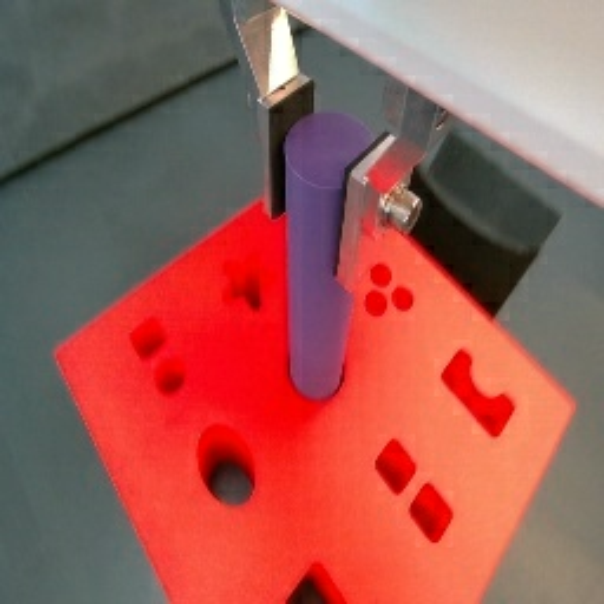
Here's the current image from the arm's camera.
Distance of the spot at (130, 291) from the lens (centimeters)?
29.8 cm
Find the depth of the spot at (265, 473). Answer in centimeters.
19.5 cm
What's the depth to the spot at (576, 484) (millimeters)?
256 mm
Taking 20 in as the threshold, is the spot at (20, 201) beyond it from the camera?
no
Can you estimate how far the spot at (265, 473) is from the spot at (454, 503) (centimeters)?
10.1 cm
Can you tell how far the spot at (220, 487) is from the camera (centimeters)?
23.7 cm
